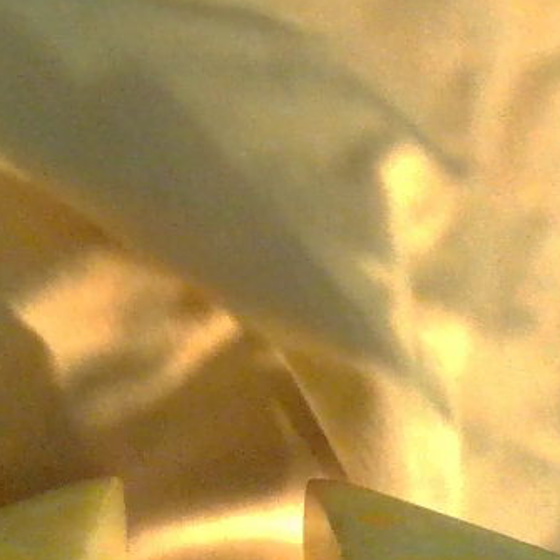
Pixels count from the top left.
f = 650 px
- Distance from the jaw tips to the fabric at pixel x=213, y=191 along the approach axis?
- Approximately 2.3 cm.
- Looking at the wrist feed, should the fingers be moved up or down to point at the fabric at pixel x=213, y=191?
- Up.
